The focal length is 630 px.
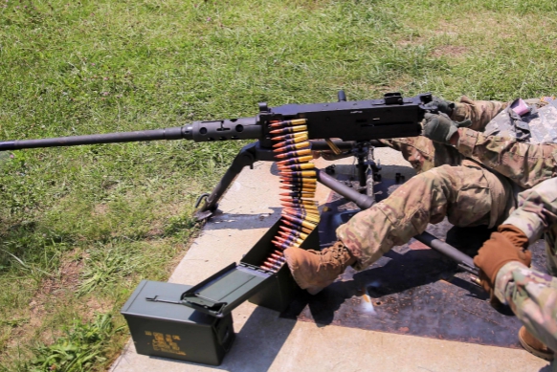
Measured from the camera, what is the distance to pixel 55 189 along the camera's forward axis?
5.76m

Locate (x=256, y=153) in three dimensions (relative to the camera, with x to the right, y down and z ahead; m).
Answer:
(-0.15, -0.23, 4.51)

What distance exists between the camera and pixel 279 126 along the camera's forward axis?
4.33 meters

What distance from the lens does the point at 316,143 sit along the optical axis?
16.3 feet

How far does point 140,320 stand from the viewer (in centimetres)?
362

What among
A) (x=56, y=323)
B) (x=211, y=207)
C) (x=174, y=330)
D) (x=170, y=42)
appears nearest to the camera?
(x=174, y=330)

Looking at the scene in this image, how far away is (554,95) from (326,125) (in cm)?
343

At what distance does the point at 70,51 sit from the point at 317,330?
18.4 ft

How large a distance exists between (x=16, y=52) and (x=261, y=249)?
5448 millimetres

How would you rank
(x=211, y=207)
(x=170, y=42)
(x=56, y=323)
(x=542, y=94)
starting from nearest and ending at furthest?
(x=56, y=323)
(x=211, y=207)
(x=542, y=94)
(x=170, y=42)

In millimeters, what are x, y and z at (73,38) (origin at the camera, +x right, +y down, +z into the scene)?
(-2645, -1901, 8235)

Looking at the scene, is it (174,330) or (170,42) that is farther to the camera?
(170,42)

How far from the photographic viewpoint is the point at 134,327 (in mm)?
3673

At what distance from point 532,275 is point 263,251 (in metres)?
1.81

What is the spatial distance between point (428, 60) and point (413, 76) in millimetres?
379

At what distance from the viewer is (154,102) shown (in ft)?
22.6

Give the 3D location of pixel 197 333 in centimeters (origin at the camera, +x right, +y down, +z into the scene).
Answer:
(-46, 83, 355)

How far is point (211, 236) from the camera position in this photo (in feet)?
16.0

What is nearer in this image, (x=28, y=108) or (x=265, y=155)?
(x=265, y=155)

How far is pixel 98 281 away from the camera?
4.60 m

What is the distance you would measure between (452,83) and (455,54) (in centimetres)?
79

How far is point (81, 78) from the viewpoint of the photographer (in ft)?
24.1

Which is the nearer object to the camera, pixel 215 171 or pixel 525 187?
pixel 525 187
